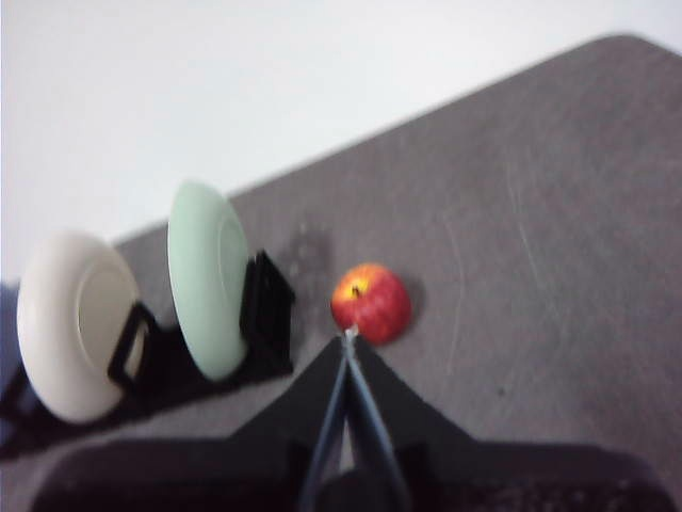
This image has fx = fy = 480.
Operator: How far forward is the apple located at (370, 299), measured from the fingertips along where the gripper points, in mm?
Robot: About 268 mm.
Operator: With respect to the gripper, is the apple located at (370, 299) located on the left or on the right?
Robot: Right.
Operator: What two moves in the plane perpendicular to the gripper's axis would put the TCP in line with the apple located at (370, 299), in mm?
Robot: Right 19 mm and down 119 mm.
